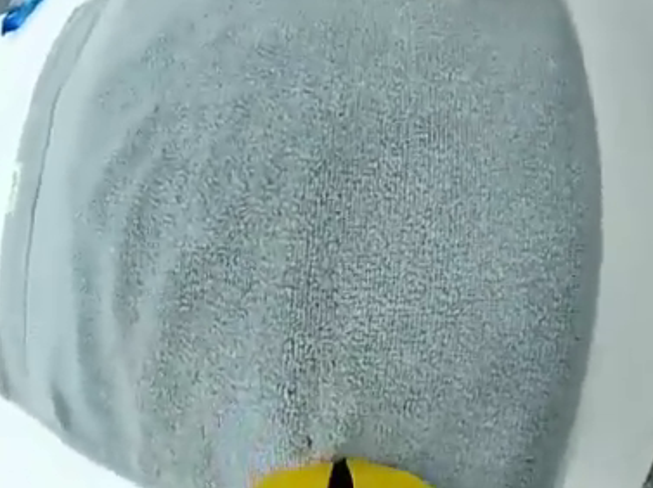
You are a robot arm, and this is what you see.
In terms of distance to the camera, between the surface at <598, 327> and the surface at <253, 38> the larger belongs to the surface at <253, 38>.
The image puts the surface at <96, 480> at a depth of one hundred fifty-one millimetres.
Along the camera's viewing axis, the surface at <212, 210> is one hundred thirty-nine millimetres out.
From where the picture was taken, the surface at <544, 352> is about ninety-seven millimetres away.
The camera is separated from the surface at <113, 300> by one hundred fifty-one millimetres.
